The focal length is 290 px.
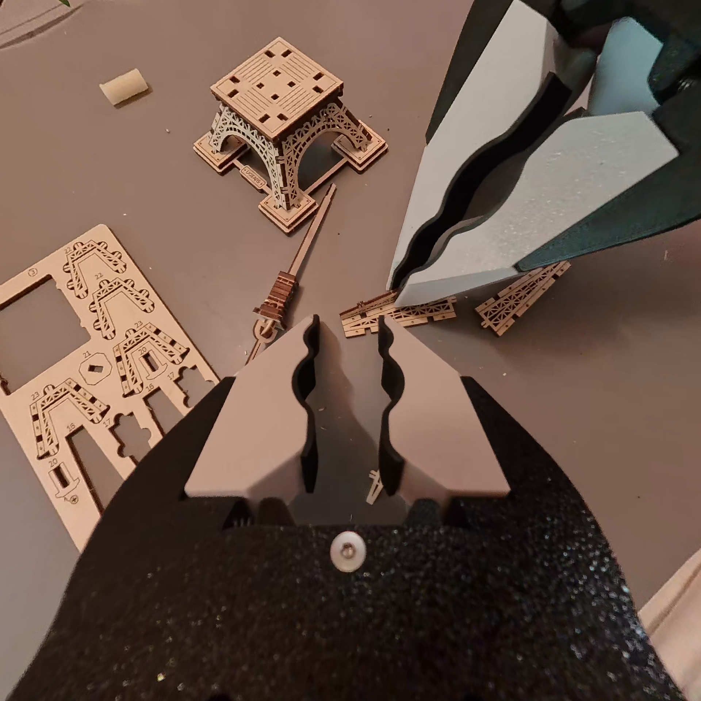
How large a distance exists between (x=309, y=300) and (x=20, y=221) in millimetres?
174

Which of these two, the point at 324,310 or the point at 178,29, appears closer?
the point at 324,310

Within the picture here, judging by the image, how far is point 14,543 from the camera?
133 mm

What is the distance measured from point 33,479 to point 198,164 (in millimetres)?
187

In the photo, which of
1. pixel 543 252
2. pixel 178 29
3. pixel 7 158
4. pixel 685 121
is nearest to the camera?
pixel 685 121

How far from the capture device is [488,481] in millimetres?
65

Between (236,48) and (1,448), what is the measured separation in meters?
0.273

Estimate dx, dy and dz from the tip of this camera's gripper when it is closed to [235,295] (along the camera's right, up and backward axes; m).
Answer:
(-0.063, 0.016, -0.008)

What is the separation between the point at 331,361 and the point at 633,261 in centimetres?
17.7

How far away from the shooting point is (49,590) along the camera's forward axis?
12.9 centimetres

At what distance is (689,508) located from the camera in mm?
137

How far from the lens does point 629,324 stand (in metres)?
0.156

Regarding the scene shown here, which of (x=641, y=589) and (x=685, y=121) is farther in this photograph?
(x=641, y=589)

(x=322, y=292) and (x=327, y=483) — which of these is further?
(x=322, y=292)

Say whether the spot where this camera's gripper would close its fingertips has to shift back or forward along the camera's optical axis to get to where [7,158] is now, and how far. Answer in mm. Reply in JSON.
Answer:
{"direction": "forward", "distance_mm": 26}

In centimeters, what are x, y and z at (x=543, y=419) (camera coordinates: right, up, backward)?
(9.5, -3.4, -14.6)

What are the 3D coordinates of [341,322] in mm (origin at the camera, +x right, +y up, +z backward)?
(-5, 15, -157)

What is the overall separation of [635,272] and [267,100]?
0.700 ft

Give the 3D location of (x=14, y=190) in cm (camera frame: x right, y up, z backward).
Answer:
(-19.9, 9.5, -17.4)

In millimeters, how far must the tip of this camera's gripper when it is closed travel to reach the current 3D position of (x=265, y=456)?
94

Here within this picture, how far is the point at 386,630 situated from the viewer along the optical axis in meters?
0.042

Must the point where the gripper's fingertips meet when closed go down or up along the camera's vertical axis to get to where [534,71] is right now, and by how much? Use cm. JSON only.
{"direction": "up", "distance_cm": 6.3}

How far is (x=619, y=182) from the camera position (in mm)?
73

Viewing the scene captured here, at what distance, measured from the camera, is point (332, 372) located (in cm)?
15.1

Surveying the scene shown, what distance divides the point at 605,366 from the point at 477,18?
0.156m

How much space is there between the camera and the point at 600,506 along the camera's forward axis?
0.137 m

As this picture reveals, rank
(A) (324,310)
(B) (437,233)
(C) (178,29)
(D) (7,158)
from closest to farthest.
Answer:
1. (B) (437,233)
2. (A) (324,310)
3. (D) (7,158)
4. (C) (178,29)
